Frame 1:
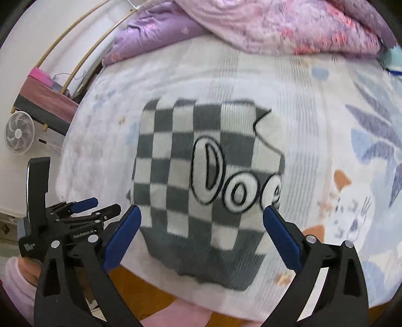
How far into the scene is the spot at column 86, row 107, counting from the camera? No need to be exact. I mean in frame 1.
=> 73cm
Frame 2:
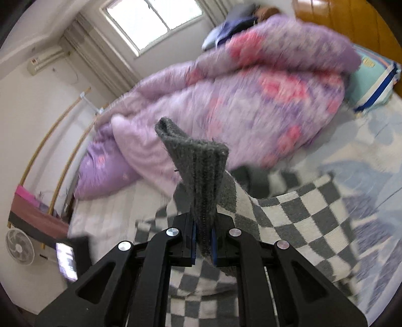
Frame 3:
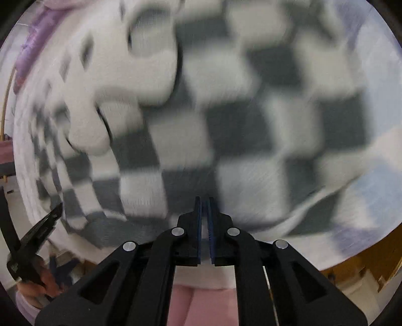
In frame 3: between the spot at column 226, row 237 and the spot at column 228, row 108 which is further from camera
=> the spot at column 228, row 108
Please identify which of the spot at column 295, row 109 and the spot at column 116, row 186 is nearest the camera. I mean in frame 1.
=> the spot at column 295, row 109
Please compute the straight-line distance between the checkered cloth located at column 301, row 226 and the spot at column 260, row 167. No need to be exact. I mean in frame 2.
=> 16cm
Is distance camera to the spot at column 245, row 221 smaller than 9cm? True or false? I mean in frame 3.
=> false
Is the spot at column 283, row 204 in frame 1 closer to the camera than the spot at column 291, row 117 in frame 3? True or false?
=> false
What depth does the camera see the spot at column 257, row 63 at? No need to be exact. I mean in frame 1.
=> 37cm
